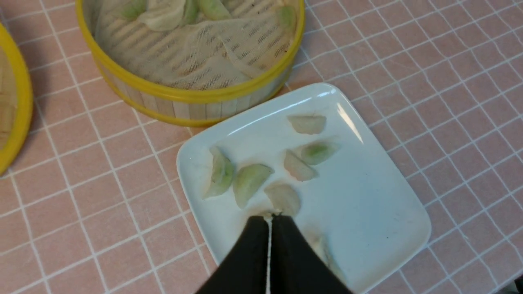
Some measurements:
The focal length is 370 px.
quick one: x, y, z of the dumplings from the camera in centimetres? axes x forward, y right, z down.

40.9, -1.6, 3.4

